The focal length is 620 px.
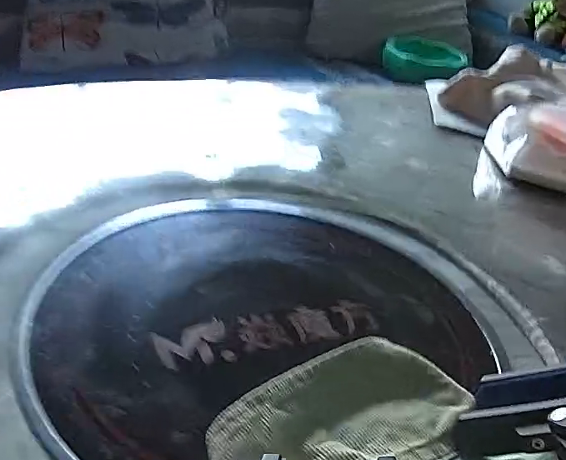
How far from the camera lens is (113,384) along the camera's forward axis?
24.9 centimetres

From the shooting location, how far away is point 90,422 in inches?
9.02

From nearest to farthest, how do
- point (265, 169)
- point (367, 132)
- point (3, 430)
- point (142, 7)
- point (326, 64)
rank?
point (3, 430), point (265, 169), point (367, 132), point (142, 7), point (326, 64)

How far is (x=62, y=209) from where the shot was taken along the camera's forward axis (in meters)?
0.35

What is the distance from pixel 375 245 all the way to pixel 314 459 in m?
0.18

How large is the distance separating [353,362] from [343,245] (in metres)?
0.12

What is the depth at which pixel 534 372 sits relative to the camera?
0.742ft

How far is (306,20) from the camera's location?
2.01m

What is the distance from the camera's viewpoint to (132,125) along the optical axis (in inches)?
18.59

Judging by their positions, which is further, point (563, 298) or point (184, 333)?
point (563, 298)

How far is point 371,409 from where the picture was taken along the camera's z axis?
239 millimetres

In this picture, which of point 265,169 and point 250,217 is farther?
point 265,169

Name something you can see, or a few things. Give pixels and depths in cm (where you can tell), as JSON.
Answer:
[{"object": "tissue pack", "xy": [560, 152], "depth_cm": 49.2}, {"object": "dark glass inset", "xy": [177, 310]}, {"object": "small garment", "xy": [352, 410], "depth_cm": 23.8}]

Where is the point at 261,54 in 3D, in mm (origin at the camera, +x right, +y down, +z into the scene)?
(-72, -549, 1887)

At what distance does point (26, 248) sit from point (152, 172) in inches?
4.59

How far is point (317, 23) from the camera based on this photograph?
194.7cm

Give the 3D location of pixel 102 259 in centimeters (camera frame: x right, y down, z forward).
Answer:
(-9.5, 1.4, 32.0)

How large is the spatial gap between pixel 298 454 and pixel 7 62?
1644 mm
